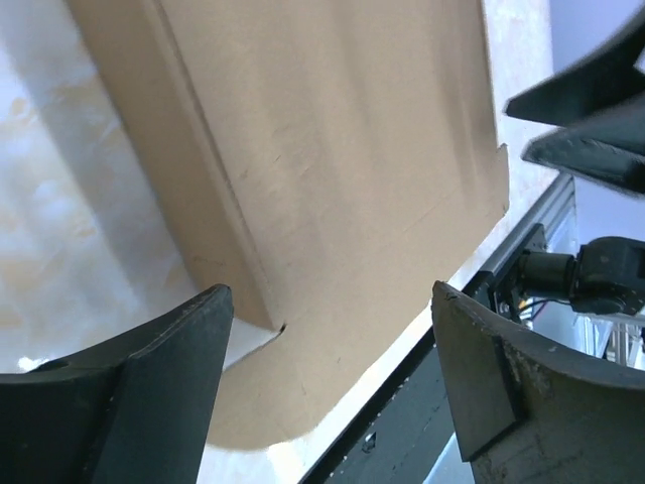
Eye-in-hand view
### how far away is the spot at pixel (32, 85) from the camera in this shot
Approximately 6.0 inches

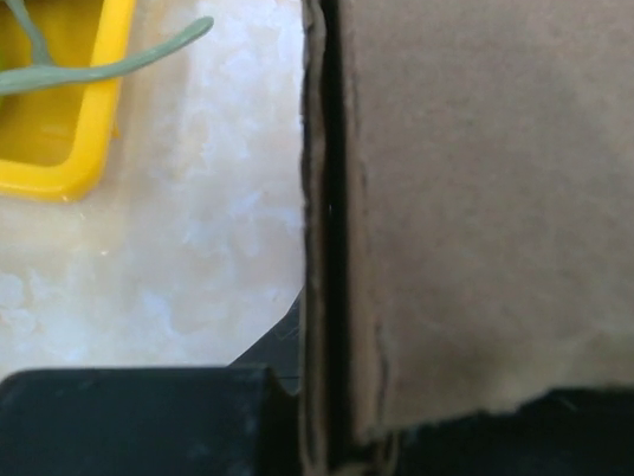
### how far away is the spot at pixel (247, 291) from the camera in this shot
Approximately 9.8 inches

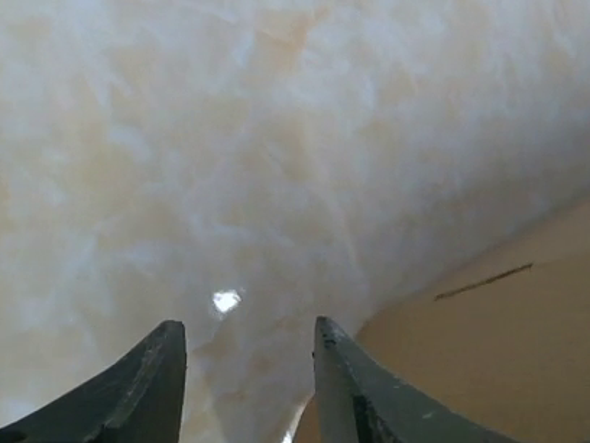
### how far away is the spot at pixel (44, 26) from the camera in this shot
Approximately 10.5 inches

